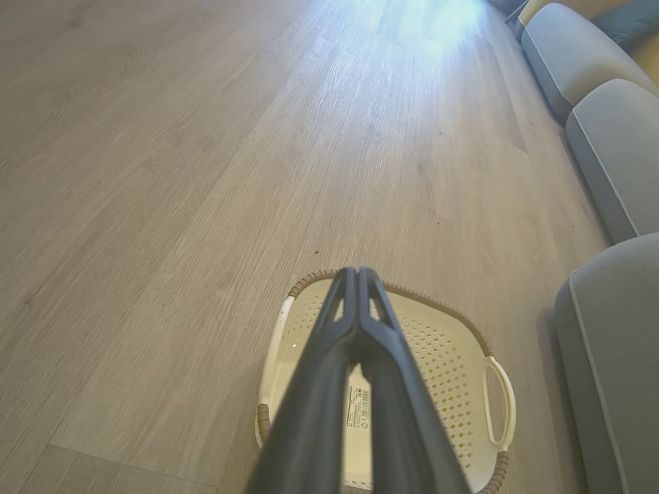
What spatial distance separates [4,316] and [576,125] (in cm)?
195.9

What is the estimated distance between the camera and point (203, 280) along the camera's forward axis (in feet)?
1.78

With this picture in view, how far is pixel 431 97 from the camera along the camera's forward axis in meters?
1.22

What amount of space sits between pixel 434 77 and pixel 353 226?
3.265 feet

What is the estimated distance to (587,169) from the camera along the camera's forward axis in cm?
128.0

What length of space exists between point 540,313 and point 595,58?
60.31 inches

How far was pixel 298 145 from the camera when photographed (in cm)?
79.4

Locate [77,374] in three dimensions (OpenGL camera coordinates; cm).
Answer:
(-30.1, -15.2, -42.7)

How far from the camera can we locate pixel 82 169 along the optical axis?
0.58 m

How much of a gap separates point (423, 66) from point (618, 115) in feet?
2.73

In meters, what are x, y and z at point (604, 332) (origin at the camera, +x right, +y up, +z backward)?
(0.501, -0.158, -0.558)

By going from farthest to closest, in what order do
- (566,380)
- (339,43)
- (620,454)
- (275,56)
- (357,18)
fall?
(357,18), (339,43), (275,56), (566,380), (620,454)

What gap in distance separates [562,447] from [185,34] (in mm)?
1264

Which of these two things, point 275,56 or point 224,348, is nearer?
point 224,348

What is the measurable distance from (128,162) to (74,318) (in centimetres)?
28.7

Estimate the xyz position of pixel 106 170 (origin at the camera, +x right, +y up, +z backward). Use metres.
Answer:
(-0.373, 0.129, -0.591)

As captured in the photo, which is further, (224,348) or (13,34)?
(13,34)

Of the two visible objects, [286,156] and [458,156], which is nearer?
[286,156]

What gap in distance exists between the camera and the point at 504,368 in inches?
25.13

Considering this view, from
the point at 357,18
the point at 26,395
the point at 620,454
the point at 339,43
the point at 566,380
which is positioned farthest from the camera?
the point at 357,18

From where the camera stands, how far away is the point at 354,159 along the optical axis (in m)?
0.84

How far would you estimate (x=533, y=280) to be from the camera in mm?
828

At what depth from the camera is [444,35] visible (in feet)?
5.66
